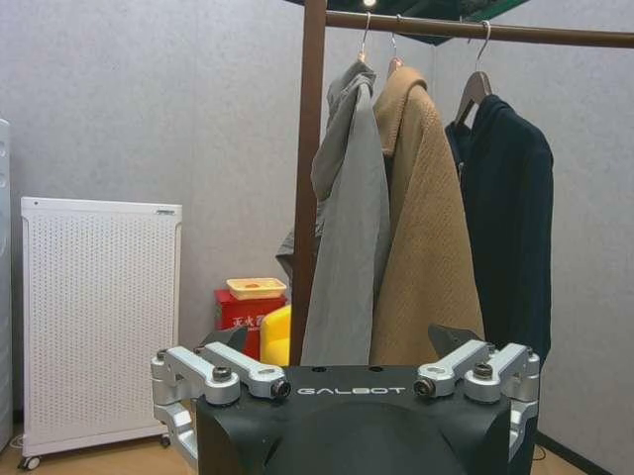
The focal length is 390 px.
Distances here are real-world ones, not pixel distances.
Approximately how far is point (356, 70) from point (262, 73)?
1.692 metres

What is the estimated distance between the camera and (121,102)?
6.019 feet

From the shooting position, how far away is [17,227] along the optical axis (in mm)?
1667

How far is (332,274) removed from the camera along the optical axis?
531mm

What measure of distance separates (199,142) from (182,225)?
0.439 m

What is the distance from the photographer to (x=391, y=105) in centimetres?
60.2

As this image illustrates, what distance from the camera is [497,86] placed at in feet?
6.764

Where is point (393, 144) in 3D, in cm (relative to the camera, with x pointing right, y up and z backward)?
(11.3, 14.8, -58.4)

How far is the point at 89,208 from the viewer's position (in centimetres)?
150.4

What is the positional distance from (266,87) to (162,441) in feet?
5.975

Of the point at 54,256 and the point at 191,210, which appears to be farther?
the point at 191,210

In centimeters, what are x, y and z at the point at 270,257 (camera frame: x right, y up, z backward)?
(-27.1, -8.3, -222.6)

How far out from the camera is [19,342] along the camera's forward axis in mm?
1692

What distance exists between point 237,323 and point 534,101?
6.057 ft

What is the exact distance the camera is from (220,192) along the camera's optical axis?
6.835 ft

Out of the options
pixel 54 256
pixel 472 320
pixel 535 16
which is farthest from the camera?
pixel 535 16

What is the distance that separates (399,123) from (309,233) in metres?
0.216

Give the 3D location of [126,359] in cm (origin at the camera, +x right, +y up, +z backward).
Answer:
(-81.5, -49.4, -164.2)

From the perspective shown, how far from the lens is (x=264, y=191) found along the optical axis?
2.185 m

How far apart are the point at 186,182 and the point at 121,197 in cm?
31.7

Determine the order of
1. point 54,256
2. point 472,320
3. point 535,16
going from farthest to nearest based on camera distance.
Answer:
point 535,16, point 54,256, point 472,320

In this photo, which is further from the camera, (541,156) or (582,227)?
(582,227)

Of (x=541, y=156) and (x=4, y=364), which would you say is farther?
(x=4, y=364)
